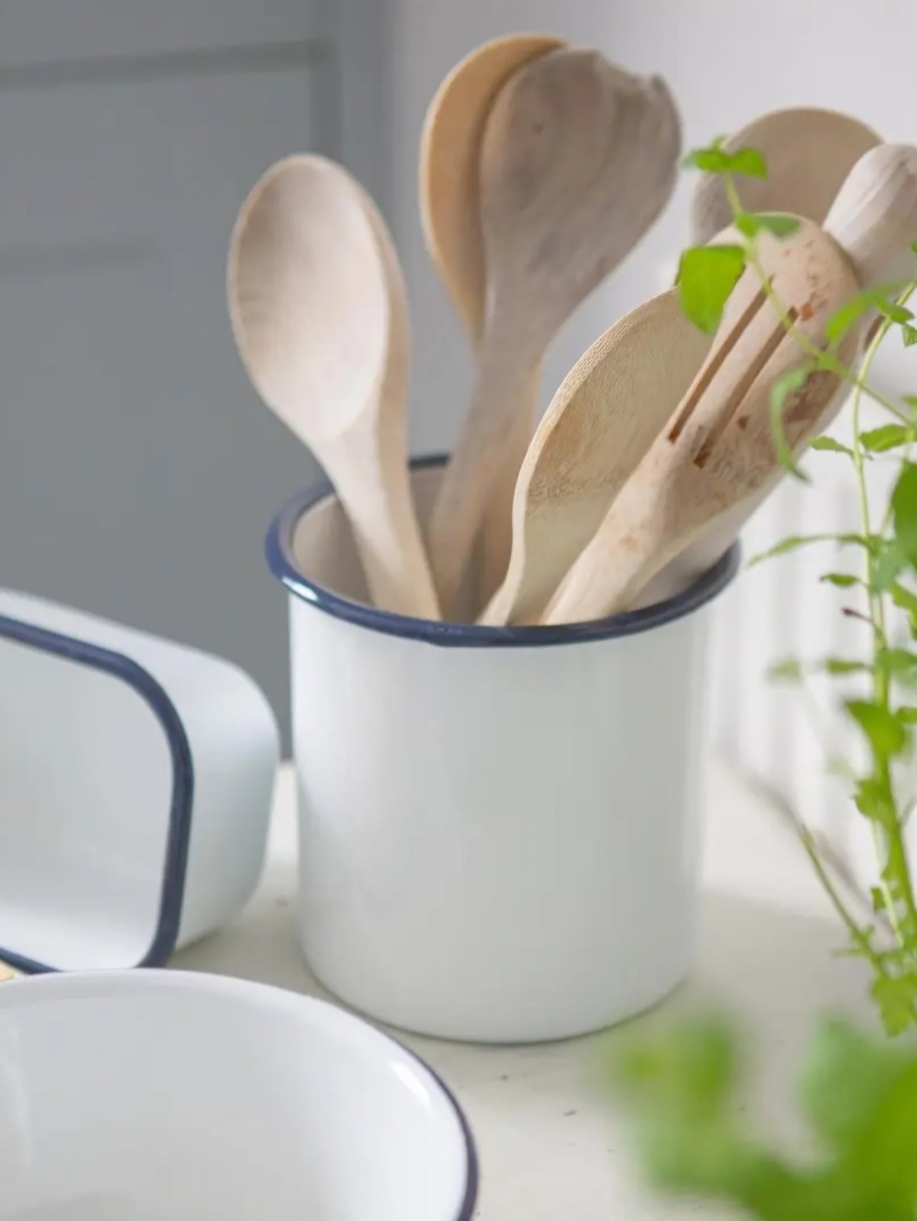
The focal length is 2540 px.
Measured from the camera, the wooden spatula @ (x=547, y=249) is 80.4 centimetres away.
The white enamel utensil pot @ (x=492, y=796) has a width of 13.5 centimetres.
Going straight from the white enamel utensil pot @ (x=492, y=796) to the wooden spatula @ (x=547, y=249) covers 17.8 centimetres.
